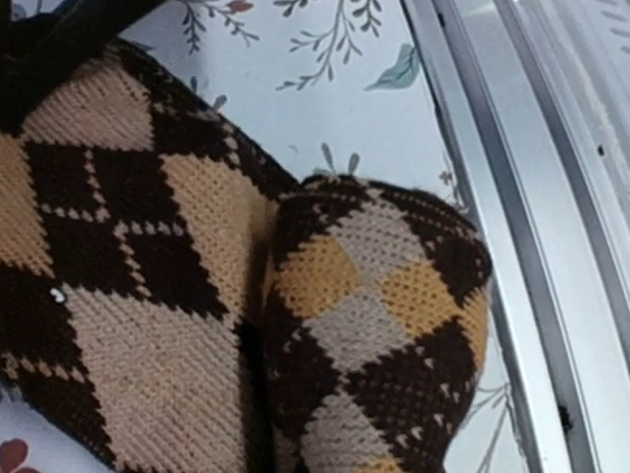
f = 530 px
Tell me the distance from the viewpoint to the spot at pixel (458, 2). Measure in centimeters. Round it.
roughly 18 cm
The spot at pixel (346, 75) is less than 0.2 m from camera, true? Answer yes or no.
yes
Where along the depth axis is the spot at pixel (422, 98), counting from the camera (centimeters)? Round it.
roughly 16 cm
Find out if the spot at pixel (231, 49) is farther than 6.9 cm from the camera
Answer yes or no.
yes
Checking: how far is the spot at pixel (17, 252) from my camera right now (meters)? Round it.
roughly 0.10 m
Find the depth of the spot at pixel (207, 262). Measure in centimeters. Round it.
roughly 10 cm
